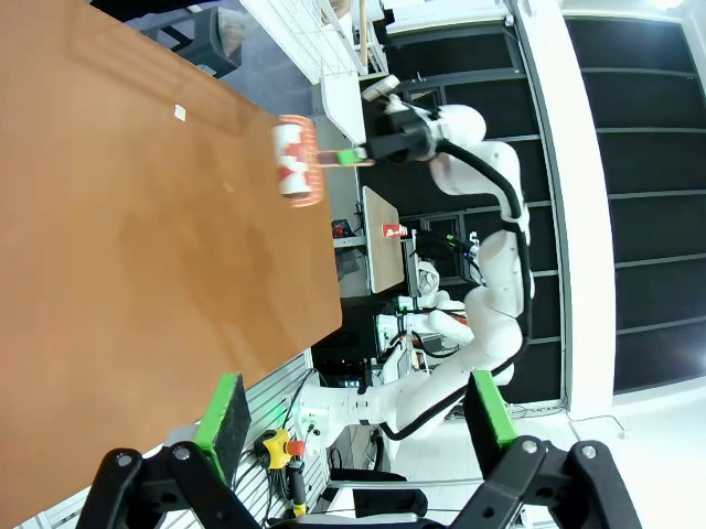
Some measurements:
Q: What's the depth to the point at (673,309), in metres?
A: 2.963m
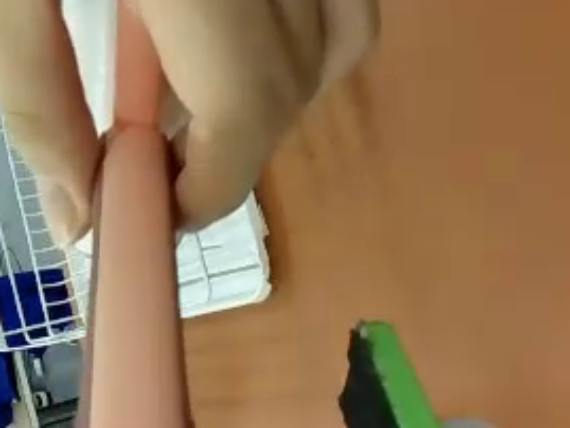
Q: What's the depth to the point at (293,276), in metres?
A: 0.637m
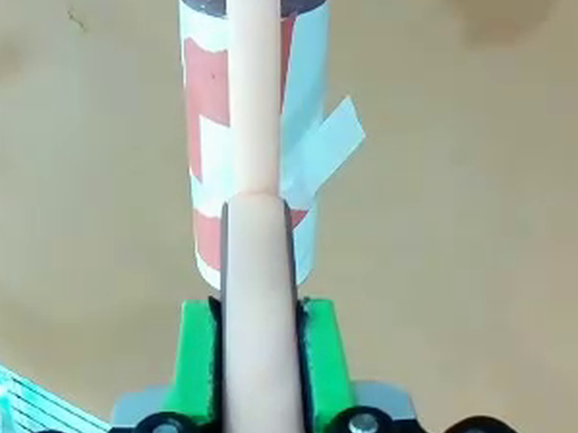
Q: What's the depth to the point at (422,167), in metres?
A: 0.378m
